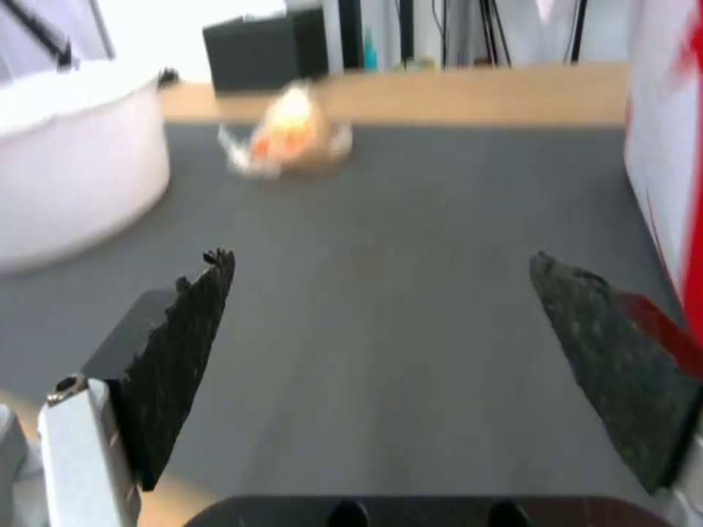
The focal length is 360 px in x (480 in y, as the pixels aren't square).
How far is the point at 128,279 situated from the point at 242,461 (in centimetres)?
19.4

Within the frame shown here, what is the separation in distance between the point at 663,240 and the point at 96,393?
26.4cm

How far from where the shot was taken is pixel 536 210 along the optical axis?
0.972ft

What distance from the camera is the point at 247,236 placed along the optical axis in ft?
1.067

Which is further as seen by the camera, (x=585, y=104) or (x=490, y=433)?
(x=585, y=104)

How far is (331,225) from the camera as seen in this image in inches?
12.64

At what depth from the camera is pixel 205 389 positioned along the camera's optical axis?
21.2 cm

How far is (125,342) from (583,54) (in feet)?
9.494

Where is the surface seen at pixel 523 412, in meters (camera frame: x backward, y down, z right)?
(-0.177, 0.056, 0.085)

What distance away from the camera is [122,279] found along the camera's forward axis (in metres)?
0.303

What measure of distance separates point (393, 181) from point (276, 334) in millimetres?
183

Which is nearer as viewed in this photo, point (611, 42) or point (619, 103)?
point (619, 103)

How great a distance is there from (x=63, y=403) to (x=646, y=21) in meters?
0.307

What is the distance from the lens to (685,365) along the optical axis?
0.237ft

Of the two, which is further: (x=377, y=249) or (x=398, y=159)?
(x=398, y=159)

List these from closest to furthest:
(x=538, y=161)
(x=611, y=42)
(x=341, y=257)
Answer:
(x=341, y=257) → (x=538, y=161) → (x=611, y=42)

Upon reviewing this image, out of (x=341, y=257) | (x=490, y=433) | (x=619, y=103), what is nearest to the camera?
(x=490, y=433)

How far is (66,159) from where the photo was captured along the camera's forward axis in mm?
302

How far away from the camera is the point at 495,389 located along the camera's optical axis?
18.8 cm

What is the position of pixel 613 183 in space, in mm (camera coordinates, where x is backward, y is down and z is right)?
(-309, -52, 226)

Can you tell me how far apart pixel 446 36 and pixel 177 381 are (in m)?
1.870

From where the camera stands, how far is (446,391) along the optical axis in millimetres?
191

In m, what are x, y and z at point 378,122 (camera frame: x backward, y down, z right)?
(-0.489, -0.145, 0.036)
